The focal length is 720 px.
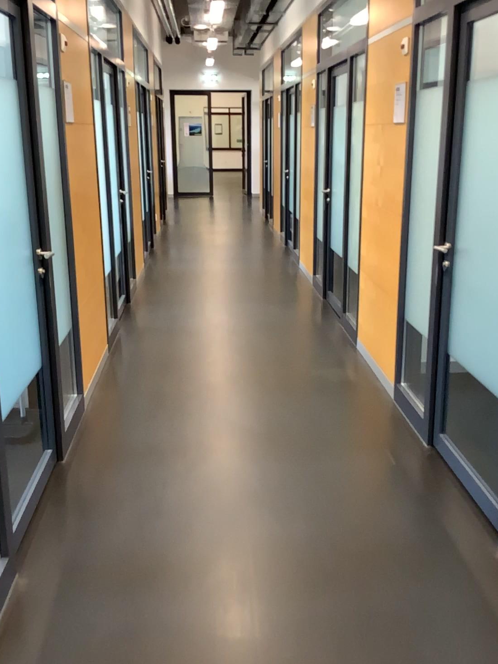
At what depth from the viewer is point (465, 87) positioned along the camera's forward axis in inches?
125

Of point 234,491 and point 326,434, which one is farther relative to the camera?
point 326,434

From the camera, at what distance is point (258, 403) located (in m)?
4.20

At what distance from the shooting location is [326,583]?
2.55 meters

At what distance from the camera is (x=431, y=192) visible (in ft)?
10.9

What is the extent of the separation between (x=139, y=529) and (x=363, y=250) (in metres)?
2.53

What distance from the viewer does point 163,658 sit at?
2205 mm

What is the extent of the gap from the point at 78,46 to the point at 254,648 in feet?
10.6

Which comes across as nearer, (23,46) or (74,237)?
(23,46)

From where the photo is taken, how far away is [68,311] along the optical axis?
4024 mm

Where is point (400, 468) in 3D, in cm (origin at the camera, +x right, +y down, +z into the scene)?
(72, 64, 340)

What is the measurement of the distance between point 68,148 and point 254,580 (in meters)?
2.48

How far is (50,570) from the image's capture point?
264 cm

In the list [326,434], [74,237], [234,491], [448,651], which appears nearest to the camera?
[448,651]

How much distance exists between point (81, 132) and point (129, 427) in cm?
166

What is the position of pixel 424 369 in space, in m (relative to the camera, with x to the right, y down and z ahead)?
(0.86, 0.18, 3.53)

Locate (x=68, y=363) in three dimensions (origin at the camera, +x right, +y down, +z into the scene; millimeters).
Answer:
(-989, 168, 3980)

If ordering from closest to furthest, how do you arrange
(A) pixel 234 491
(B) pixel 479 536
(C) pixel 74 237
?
1. (B) pixel 479 536
2. (A) pixel 234 491
3. (C) pixel 74 237

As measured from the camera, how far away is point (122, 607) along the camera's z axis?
8.00 feet

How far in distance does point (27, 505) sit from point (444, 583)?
66.3 inches

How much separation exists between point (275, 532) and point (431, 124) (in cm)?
194

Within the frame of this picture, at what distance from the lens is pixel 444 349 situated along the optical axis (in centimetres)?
347
